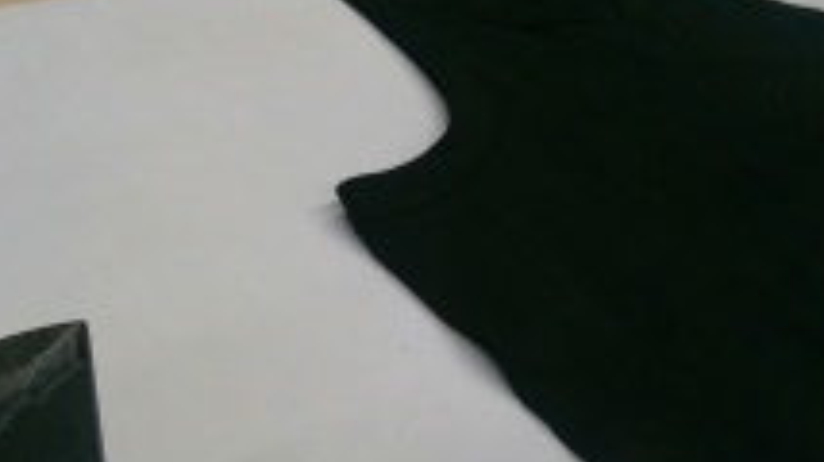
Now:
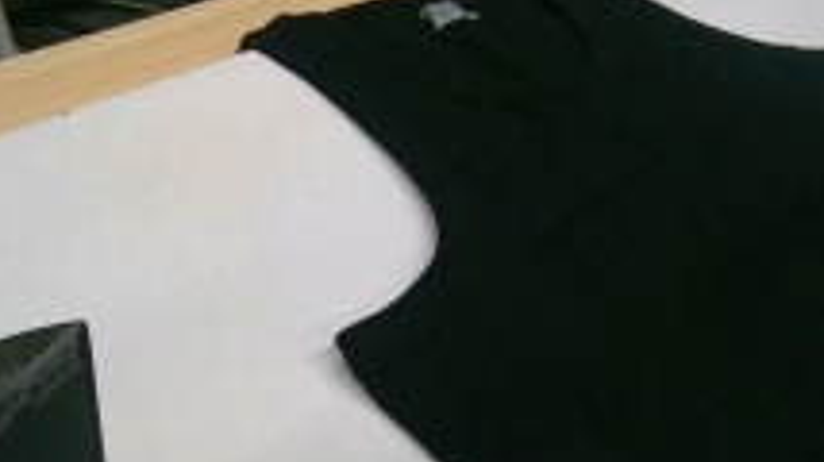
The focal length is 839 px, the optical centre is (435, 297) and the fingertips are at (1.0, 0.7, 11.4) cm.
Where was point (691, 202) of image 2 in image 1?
[705, 121]
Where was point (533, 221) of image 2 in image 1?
[544, 119]
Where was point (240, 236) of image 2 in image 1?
[251, 103]
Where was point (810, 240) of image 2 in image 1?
[823, 165]
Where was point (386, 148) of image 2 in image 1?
[404, 49]
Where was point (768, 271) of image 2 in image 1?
[778, 184]
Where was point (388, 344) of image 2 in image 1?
[389, 203]
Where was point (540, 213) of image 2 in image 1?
[553, 114]
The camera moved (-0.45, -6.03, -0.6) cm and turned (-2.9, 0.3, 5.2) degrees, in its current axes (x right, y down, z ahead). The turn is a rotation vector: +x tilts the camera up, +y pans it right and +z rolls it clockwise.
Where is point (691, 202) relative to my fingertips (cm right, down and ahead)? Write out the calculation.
Match in image 1: (705, 121)
Lens distortion: small
Without the rotation = (705, 121) rotated by (2.9, -0.3, -5.2) degrees = (684, 53)
Shift in y = 53 − 202 = -149 px
Pixels from centre = 53 − 297 = -244 px
Depth = (focal length × move down − pixels from centre × move ahead) ÷ shift = (839 × (-6.03) − (-244) × (-0.6)) ÷ (-149) = (-5059.17 − 146.4) ÷ (-149) = -5205.57 ÷ (-149) = 34.9 cm
Right of the camera = (x − centre x) × depth ÷ focal length = (691 − 435) × 34.9 ÷ 839 = 10.6 cm
Down from the camera = (y − centre y) × depth ÷ focal length = (202 − 297) × 34.9 ÷ 839 = -4.0 cm
From the fingertips = (right, down, depth) − fingertips = (10.6, -4.0, 34.9) − (1.0, 0.7, 11.4) = (9.6, -4.7, 23.5) cm
Between the fingers? no
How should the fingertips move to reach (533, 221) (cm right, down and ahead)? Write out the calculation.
Match in image 1: (544, 119)
Lens distortion: small
Without the rotation = (544, 119) rotated by (2.9, -0.3, -5.2) degrees = (522, 65)
Shift in y = 65 − 221 = -156 px
Pixels from centre = 65 − 297 = -232 px
Depth = (focal length × move down − pixels from centre × move ahead) ÷ shift = (839 × (-6.03) − (-232) × (-0.6)) ÷ (-156) = (-5059.17 − 139.2) ÷ (-156) = -5198.37 ÷ (-156) = 33.3 cm
Right of the camera = (x − centre x) × depth ÷ focal length = (533 − 435) × 33.3 ÷ 839 = 3.9 cm
Down from the camera = (y − centre y) × depth ÷ focal length = (221 − 297) × 33.3 ÷ 839 = -3.0 cm
From the fingertips = (right, down, depth) − fingertips = (3.9, -3.0, 33.3) − (1.0, 0.7, 11.4) = (2.9, -3.7, 21.9) cm
Between the fingers? no
